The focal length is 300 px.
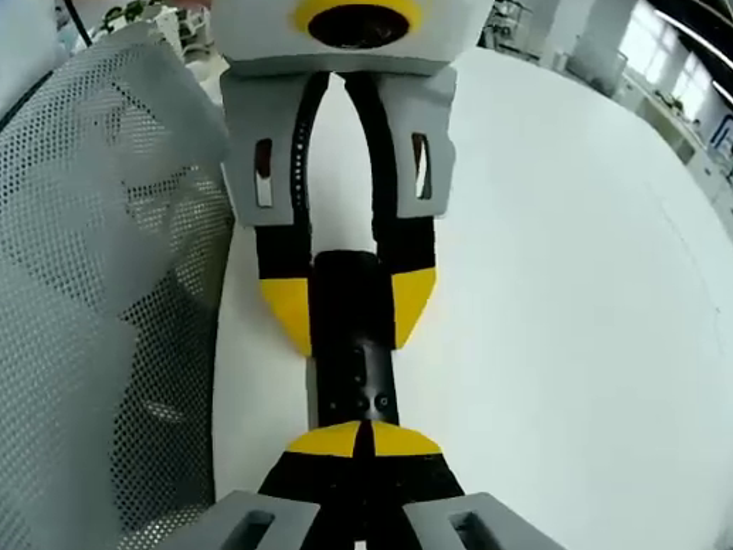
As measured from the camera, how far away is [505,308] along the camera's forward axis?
0.596 ft

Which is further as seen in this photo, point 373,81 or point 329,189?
point 329,189

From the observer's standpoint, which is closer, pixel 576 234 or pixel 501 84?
pixel 576 234

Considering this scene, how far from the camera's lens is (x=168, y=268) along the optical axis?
0.171 metres

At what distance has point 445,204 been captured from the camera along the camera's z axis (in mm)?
125

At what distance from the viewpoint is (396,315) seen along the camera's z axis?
145mm

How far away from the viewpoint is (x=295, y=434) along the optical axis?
0.134m

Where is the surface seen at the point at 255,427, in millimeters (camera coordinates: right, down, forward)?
(-57, 79, 134)

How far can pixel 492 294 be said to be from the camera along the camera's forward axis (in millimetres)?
186

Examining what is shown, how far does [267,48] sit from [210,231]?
16.5 centimetres

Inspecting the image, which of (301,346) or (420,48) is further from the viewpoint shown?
(301,346)

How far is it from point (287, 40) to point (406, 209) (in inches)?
3.20

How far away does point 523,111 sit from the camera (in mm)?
347

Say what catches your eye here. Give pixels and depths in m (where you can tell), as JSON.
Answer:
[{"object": "remote", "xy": [355, 374], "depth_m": 0.144}, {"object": "mesh chair", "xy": [46, 282]}, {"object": "table", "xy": [584, 268], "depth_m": 0.206}]

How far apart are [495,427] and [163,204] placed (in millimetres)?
256

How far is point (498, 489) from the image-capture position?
12.3cm

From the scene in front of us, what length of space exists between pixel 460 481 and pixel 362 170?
22.9cm

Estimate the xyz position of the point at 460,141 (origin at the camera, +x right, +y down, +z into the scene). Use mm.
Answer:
(96, -137, 274)
